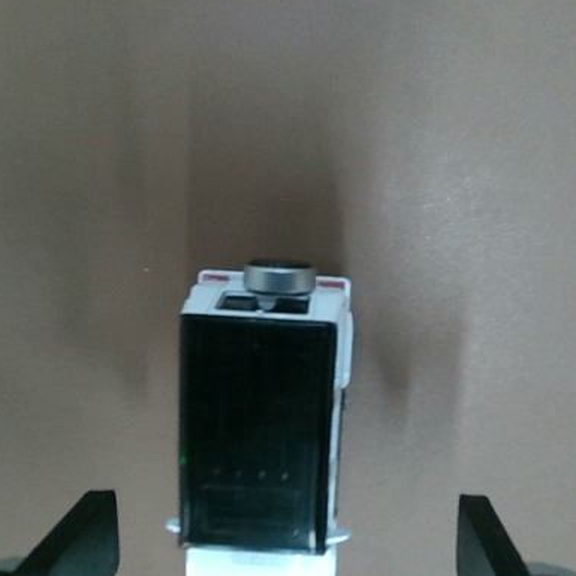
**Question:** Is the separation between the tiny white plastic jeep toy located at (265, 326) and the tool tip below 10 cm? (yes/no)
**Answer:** Yes.

